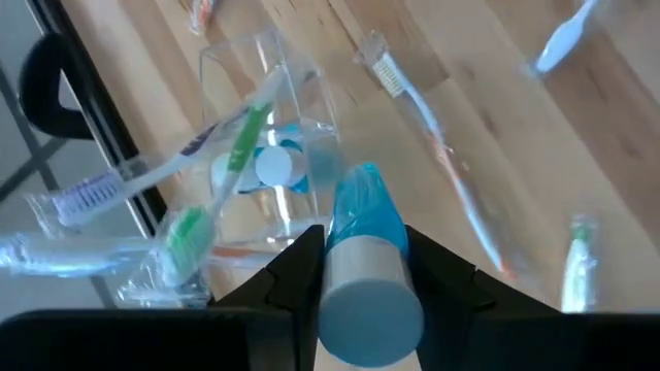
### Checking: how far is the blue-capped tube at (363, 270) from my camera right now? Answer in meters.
Roughly 0.071m from the viewpoint.

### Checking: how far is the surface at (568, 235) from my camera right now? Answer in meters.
Roughly 0.222m from the viewpoint.

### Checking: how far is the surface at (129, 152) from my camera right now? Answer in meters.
Roughly 0.331m from the viewpoint.

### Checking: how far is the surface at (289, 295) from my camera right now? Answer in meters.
Roughly 0.063m from the viewpoint.

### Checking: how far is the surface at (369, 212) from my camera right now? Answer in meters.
Roughly 0.095m from the viewpoint.

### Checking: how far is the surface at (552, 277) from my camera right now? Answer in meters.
Roughly 0.227m from the viewpoint.

